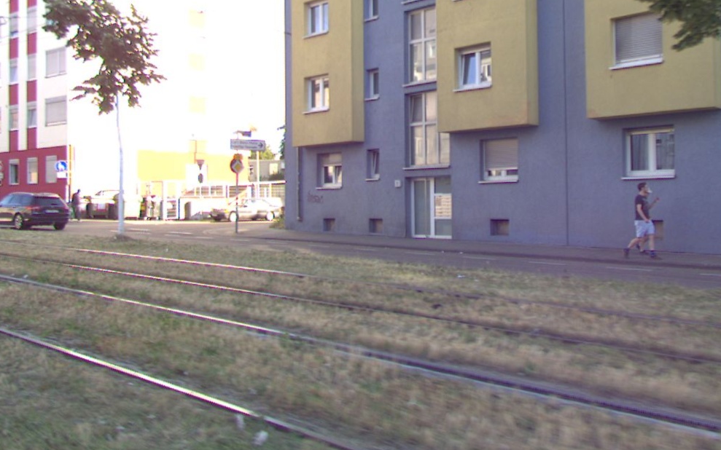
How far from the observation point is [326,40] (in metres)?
26.2

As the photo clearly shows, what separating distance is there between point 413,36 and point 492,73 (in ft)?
12.9

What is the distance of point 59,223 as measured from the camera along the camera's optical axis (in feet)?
96.3

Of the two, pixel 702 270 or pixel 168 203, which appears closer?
pixel 702 270

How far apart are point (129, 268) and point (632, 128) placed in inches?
505

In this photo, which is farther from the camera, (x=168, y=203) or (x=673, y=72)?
(x=168, y=203)

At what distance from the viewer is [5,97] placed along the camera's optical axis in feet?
151

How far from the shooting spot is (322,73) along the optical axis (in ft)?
86.7

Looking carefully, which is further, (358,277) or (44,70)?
(44,70)

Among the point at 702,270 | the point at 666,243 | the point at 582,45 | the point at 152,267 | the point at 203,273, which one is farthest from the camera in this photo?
the point at 582,45

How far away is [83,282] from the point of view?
1061cm

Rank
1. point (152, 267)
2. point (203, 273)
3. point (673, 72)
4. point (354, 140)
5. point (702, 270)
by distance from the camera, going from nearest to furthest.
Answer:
point (203, 273) < point (152, 267) < point (702, 270) < point (673, 72) < point (354, 140)

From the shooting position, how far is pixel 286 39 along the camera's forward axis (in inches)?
1137

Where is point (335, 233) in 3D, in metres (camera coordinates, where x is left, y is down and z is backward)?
(0.87, 0.29, -27.22)

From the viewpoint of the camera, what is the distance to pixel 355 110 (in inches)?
1000

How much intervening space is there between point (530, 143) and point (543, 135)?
19.5 inches

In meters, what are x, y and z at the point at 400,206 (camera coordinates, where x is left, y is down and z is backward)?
(-1.39, -0.61, -24.51)

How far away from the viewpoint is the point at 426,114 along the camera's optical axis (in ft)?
78.5

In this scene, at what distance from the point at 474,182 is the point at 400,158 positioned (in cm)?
324

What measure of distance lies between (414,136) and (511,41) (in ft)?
17.3

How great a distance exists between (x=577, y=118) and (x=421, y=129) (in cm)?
596

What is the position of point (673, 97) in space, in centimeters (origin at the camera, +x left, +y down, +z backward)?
(-762, -299, -1711)

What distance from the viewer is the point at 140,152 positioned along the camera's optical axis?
44.7 m
